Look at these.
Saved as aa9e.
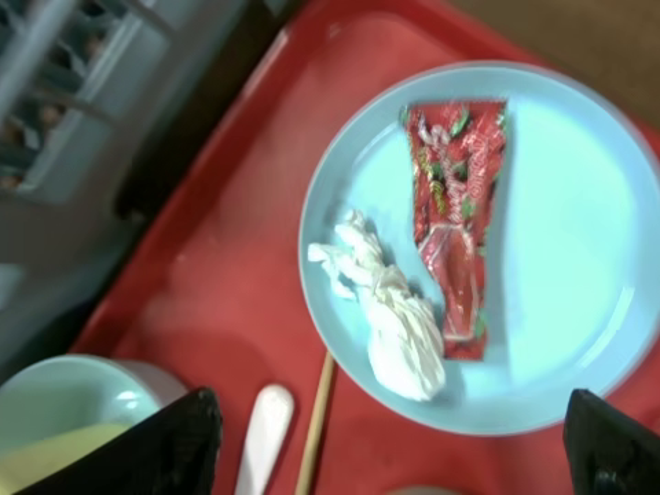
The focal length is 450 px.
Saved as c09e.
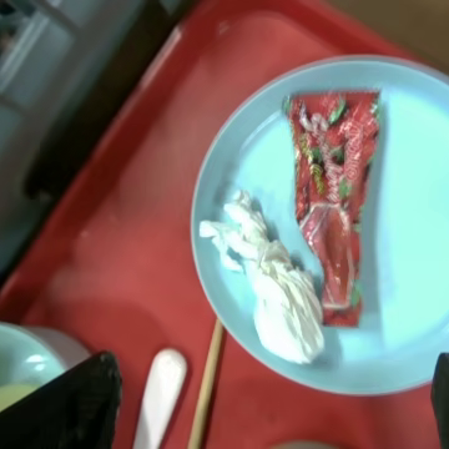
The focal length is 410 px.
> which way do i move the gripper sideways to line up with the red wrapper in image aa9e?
right
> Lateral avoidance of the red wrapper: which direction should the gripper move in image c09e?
left
